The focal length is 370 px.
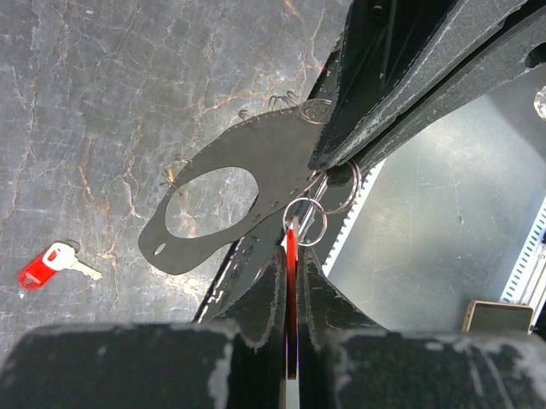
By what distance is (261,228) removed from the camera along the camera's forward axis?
0.431 metres

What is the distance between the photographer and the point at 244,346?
0.040m

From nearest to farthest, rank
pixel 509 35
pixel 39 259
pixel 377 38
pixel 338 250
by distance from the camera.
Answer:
pixel 509 35
pixel 377 38
pixel 39 259
pixel 338 250

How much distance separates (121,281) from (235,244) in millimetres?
123

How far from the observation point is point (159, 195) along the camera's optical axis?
0.387 metres

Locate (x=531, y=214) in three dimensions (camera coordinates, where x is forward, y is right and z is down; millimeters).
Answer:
(604, 445, 17)

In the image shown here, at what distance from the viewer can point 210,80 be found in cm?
39.0

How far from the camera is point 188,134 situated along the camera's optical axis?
0.389 meters

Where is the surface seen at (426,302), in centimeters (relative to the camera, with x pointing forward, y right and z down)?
(53.9, 23.2, 14.8)

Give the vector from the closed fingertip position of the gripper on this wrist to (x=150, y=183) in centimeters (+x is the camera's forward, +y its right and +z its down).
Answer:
(23.3, -13.2, -4.0)

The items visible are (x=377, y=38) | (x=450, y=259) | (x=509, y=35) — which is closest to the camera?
(x=509, y=35)

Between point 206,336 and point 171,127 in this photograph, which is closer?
point 206,336

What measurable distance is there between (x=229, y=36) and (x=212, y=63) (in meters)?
0.035

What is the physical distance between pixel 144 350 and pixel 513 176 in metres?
0.679

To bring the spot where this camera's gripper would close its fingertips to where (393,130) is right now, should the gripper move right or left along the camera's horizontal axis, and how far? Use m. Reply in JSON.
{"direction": "right", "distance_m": 0.034}

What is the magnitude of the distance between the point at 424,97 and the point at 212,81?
12.10 inches

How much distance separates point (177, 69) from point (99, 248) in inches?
7.65

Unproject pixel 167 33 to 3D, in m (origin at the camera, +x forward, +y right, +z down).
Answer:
(0.370, -0.103, -0.169)

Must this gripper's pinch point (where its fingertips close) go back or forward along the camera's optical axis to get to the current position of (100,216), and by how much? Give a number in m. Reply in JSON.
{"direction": "forward", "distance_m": 0.220}

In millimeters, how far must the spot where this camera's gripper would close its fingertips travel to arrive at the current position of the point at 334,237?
324

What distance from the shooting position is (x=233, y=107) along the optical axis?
0.402 metres

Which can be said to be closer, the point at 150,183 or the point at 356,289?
the point at 150,183

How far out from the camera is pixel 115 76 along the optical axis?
1.178ft

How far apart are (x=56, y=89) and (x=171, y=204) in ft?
0.477

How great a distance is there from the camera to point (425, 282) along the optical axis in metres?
0.533

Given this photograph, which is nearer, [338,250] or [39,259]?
[39,259]

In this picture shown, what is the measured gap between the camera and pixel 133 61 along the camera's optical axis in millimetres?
363
